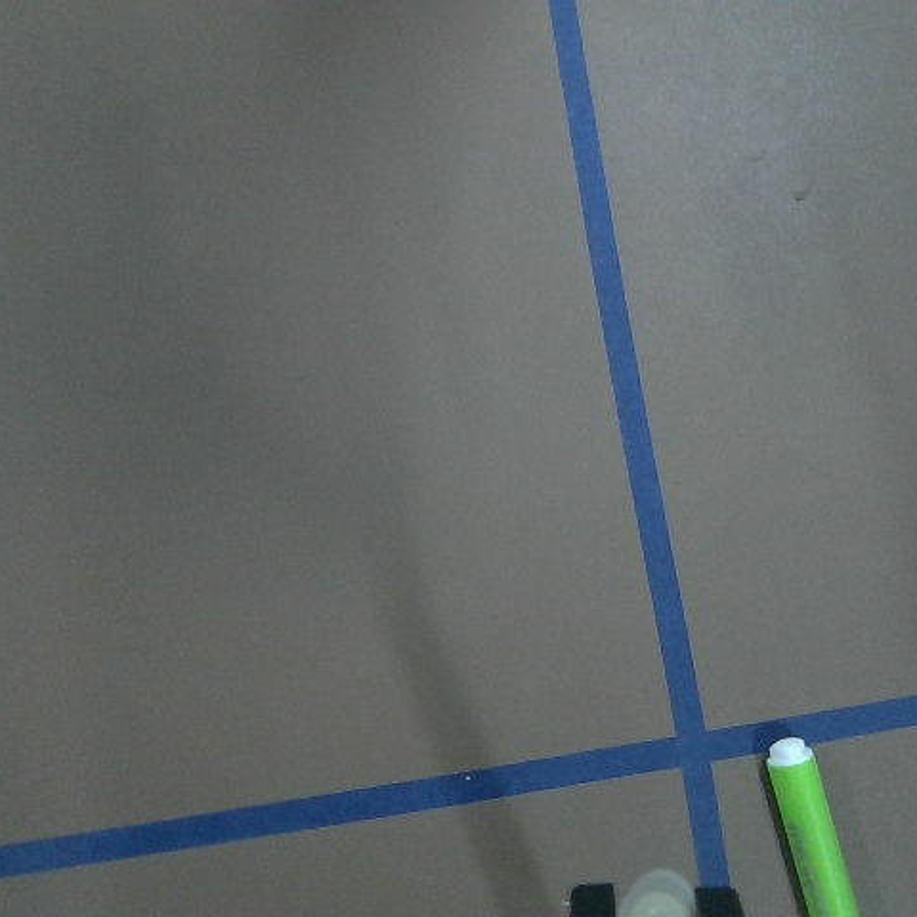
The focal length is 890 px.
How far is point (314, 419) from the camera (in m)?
0.306
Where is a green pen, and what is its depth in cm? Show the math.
Location: (809, 826)
Edges: (788, 836), (834, 823)
Size in pixels = √((834 - 788)² + (836 - 823)²) = 48 px
Actual size ≈ 1.5 cm
Distance from the camera = focal length × actual size / size in pixels = 890 × 1.5 / 48 = 27.8 cm
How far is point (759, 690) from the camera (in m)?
0.301
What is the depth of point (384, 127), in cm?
32.1
